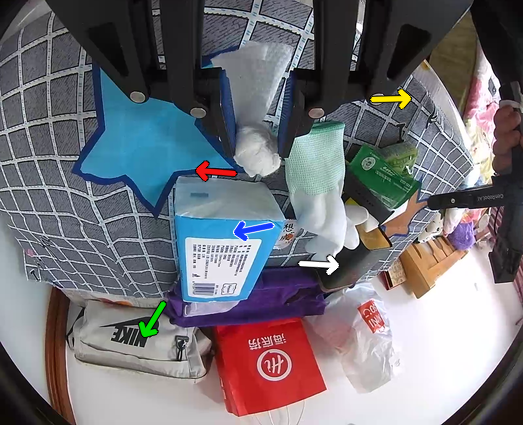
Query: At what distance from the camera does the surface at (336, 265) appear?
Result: 28.8 cm
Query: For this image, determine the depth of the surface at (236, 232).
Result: 15.9 cm
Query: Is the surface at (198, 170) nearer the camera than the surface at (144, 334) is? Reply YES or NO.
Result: YES
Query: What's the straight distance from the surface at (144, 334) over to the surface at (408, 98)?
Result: 59.6 cm
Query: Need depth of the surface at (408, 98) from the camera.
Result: 15.9 cm
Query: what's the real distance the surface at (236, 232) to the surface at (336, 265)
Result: 20.6 cm
